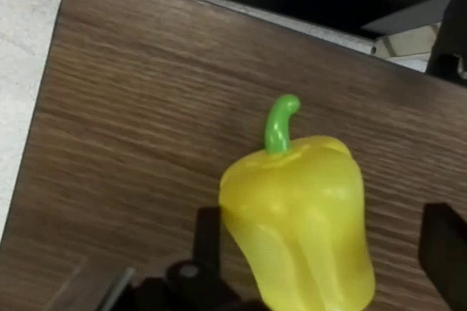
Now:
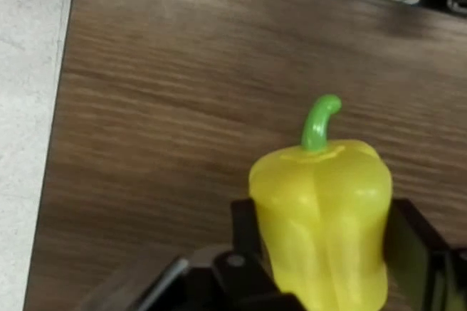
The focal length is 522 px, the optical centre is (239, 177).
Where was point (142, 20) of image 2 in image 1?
[125, 62]
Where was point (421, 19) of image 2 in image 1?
[427, 87]
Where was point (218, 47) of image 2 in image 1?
[205, 97]
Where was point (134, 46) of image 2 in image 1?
[115, 89]
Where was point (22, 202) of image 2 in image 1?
hidden
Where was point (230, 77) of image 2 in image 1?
[215, 131]
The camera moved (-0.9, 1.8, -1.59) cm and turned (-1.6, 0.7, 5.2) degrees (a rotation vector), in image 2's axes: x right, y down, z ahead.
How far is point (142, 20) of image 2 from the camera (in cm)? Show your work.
In image 1: (125, 62)
Lens distortion: small
With the camera's turn undone = (125, 62) rotated by (1.6, -0.7, -5.2) degrees = (107, 58)
Parallax in y = 58 - 20 = 38 px
Pixels from centre = 58 - 177 = -119 px
Depth = (focal length × move down - pixels from centre × move ahead) / parallax = (522 × 1.8 - (-119) × (-1.59)) / 38 = (939.6 - 189.21) / 38 = 750.39 / 38 = 19.7 cm
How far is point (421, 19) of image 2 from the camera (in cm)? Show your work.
In image 1: (427, 87)
Lens distortion: small
With the camera's turn undone = (427, 87) rotated by (1.6, -0.7, -5.2) degrees = (411, 56)
Parallax in y = 56 - 19 = 37 px
Pixels from centre = 56 - 177 = -121 px
Depth = (focal length × move down - pixels from centre × move ahead) / parallax = (522 × 1.8 - (-121) × (-1.59)) / 37 = (939.6 - 192.39) / 37 = 747.21 / 37 = 20.2 cm
